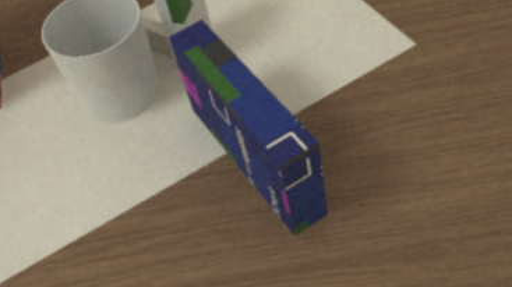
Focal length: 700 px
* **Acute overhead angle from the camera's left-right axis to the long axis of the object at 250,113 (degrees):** 58
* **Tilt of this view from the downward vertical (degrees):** 39
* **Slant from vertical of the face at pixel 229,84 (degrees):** 90
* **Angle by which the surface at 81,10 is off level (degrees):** 87
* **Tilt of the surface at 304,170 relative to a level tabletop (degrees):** 90
